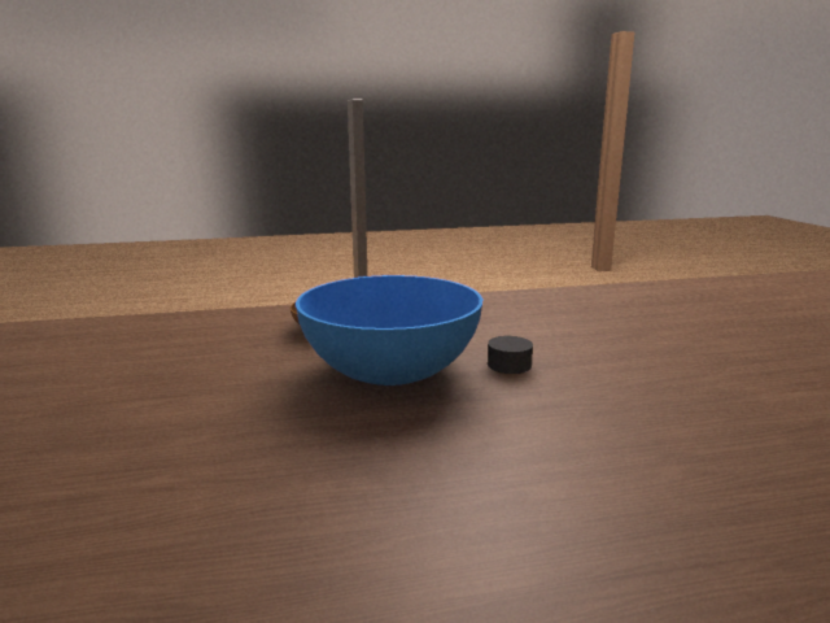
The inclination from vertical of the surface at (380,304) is 24°.
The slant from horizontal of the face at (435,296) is 75°.
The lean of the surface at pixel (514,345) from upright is 89°.
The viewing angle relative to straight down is 72°.
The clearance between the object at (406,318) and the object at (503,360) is 0.021 m.
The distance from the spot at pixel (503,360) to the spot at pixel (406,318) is 0.119 m.
